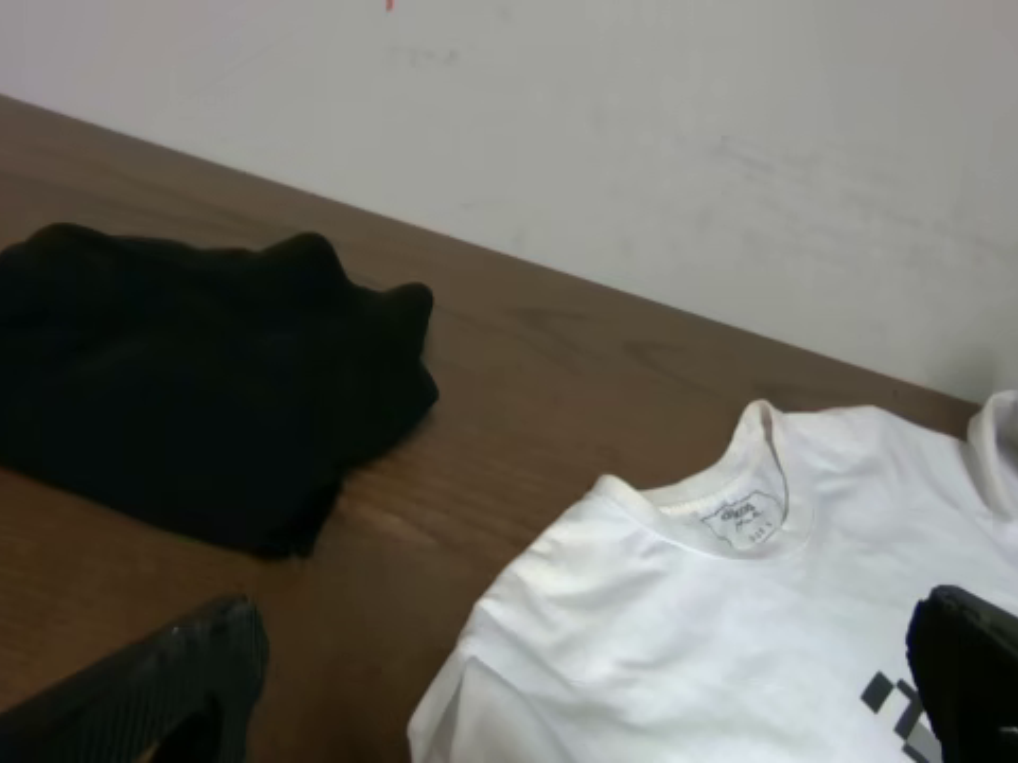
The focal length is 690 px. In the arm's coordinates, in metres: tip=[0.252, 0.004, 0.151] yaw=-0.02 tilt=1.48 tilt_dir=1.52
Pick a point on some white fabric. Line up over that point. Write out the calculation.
White fabric: at (681, 636)
Going straight down, the gripper lands: below the image
Gap right in the image ≈ 0.096 m
Gap up in the image ≈ 0.138 m
Image right, in the arm's axes = (cos(yaw), sin(yaw)) = (cos(-0.02), sin(-0.02)) = (1.000, -0.020)
Image up, in the arm's axes = (-sin(yaw), cos(yaw)) = (0.020, 1.000)
Move = gap right × image right + gap up × image up = 0.096 × (1.000, -0.020) + 0.138 × (0.020, 1.000) = (0.099, 0.136) m
Goal = tip + move = (0.252, 0.004) + (0.099, 0.136) = (0.351, 0.140) m
Length of the move = √(0.099² + 0.136²) = 0.168 m
Already lined up (within 0.02 m)? 0.168 ≥ 0.02, so no
